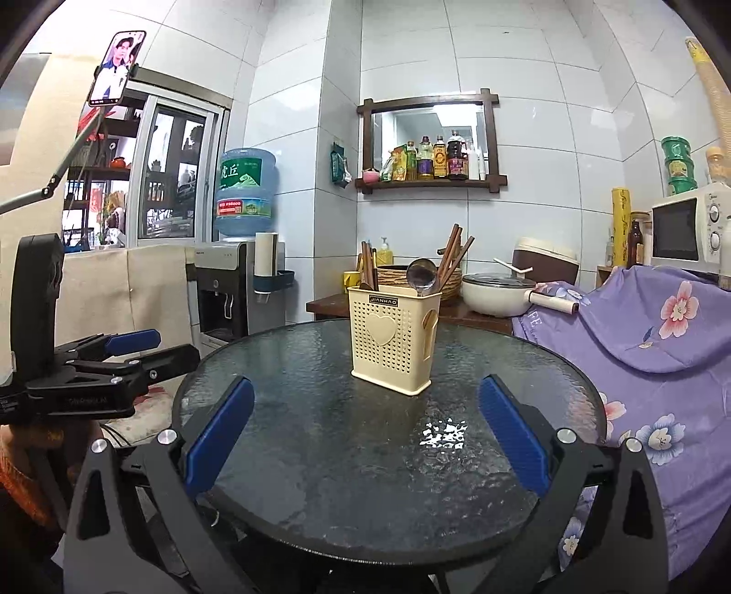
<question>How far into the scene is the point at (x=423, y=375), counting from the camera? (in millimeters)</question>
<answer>~430 millimeters</answer>
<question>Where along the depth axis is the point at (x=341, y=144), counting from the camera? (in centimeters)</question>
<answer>~127.9 centimeters</answer>
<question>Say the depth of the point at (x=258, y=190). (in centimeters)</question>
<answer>~107.1 centimeters</answer>
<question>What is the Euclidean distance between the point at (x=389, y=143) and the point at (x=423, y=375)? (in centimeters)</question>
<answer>~135.9 centimeters</answer>
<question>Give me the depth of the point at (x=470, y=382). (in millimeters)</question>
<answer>~454 millimeters</answer>
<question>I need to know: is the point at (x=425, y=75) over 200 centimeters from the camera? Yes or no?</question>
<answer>No</answer>
